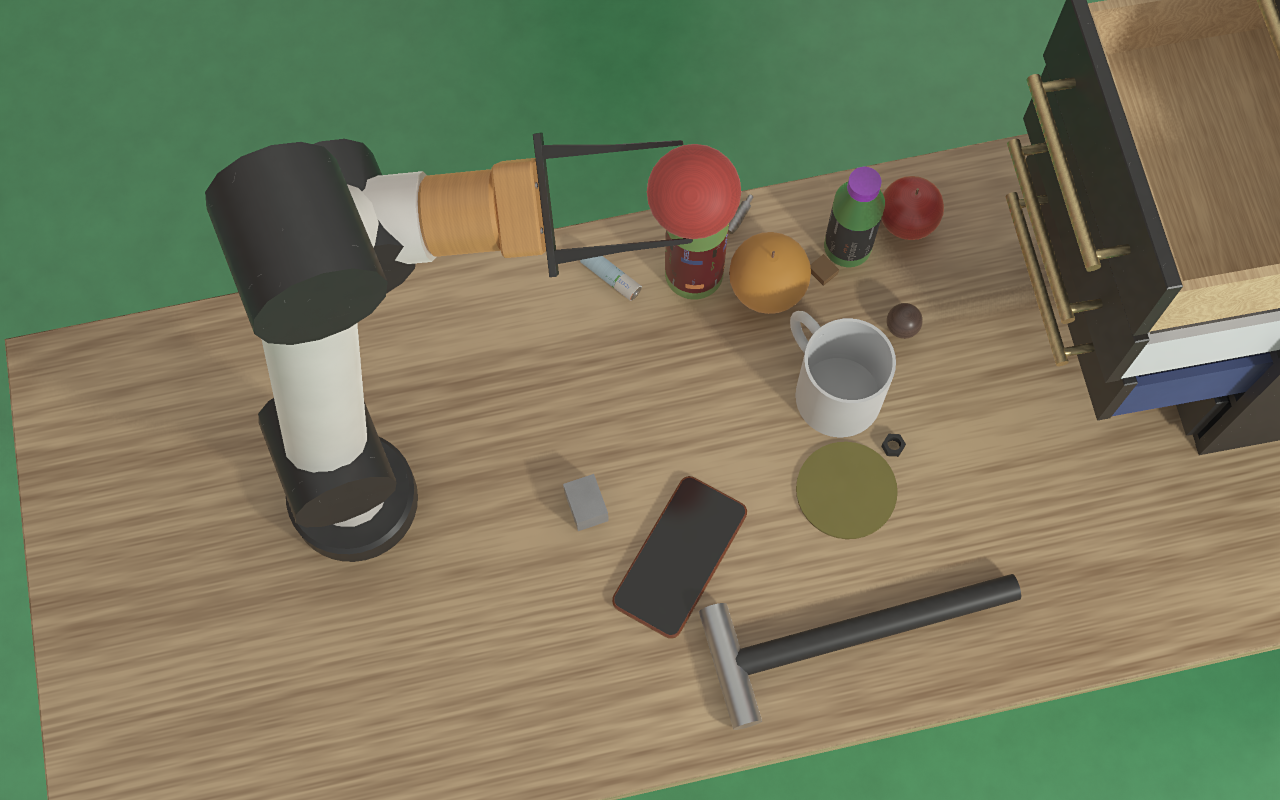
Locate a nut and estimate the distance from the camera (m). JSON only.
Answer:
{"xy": [893, 438], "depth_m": 1.545}

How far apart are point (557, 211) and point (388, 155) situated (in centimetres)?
28.1

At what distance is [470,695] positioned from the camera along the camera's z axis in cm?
146.8

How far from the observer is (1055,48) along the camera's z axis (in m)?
1.29

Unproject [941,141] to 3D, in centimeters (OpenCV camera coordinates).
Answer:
(46.8, -40.1, 252.9)

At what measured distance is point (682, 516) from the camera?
1517 millimetres

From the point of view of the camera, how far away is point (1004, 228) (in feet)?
5.35

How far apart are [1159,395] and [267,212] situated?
792 millimetres

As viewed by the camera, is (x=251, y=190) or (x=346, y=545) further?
(x=346, y=545)

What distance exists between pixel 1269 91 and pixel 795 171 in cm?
123.2

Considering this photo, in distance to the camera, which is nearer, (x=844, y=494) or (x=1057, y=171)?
(x=1057, y=171)

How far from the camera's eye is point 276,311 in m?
1.02

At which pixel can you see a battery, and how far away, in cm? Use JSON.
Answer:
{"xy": [613, 276], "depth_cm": 159.3}

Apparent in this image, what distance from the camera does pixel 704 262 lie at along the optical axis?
152.5 centimetres

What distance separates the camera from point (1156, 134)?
130.0 centimetres

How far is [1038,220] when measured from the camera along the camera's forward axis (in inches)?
52.54

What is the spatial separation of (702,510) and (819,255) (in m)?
0.29

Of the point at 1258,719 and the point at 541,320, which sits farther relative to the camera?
the point at 1258,719

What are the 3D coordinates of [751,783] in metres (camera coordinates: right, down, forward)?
(0.150, 0.515, 2.189)
